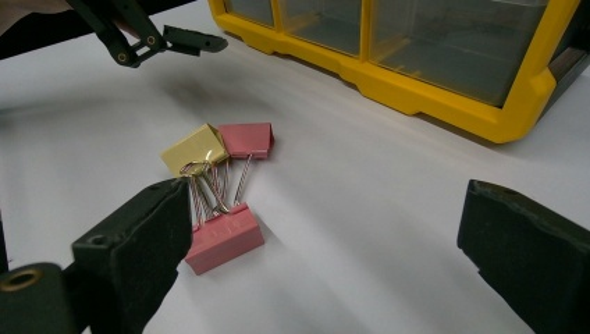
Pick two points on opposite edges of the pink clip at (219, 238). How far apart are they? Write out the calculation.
Physical size ≈ 2.5 cm
Edges: (210, 220), (230, 259)
Size in the image = √((230 − 210)² + (259 − 220)²) = 44 px
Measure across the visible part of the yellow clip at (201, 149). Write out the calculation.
Physical size ≈ 4.2 cm
Edges: (170, 170), (221, 137)
Size in the image = √((221 − 170)² + (170 − 137)²) = 61 px
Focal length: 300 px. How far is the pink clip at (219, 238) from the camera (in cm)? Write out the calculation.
Depth = focal length × physical size ÷ size in the image = 300 × 2.5 ÷ 44 = 17.0 cm
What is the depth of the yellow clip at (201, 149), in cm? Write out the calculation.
Depth = focal length × physical size ÷ size in the image = 300 × 4.2 ÷ 61 = 20.7 cm
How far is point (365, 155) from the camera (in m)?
0.219
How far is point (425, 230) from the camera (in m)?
0.170
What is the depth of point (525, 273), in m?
0.072
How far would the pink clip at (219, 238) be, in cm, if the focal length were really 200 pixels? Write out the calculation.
Depth = focal length × physical size ÷ size in the image = 200 × 2.5 ÷ 44 = 11.4 cm
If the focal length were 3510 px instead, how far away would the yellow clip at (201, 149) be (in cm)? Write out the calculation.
Depth = focal length × physical size ÷ size in the image = 3510 × 4.2 ÷ 61 = 241.7 cm
